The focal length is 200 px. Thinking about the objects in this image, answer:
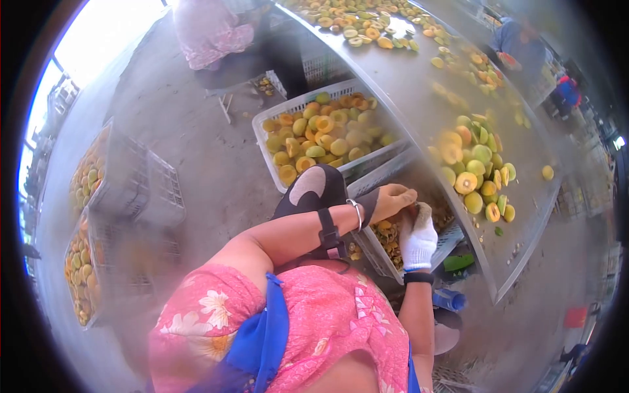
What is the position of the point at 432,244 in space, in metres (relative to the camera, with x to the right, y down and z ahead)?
(0.234, 0.107, 0.380)

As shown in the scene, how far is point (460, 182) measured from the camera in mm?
445

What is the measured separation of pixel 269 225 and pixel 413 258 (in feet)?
0.95

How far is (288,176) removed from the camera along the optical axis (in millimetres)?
650

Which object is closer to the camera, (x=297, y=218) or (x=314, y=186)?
(x=297, y=218)

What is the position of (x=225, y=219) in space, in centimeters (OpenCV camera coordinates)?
(-44.7, 10.8, 82.3)

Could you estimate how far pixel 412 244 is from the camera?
0.37 metres

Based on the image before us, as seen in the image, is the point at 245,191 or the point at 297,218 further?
the point at 245,191

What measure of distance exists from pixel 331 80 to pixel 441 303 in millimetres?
1279

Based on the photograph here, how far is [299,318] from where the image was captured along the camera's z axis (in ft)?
0.62

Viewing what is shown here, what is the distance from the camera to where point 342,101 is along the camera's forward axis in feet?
2.48

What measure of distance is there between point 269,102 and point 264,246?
94.9cm

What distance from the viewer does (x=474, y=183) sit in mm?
429

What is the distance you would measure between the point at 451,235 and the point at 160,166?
129.6cm

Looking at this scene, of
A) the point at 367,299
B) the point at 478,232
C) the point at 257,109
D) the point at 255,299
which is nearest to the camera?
the point at 255,299

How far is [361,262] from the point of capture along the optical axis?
803 millimetres

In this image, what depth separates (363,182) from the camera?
62.7 cm

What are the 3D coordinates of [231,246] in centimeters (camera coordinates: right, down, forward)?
(-15.1, 8.4, 29.5)

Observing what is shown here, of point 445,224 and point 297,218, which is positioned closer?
point 297,218

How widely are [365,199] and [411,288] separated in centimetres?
21.3

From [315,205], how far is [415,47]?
820 mm

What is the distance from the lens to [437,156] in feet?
1.47

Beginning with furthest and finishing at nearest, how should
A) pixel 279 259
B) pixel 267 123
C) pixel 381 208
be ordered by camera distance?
pixel 267 123 → pixel 381 208 → pixel 279 259
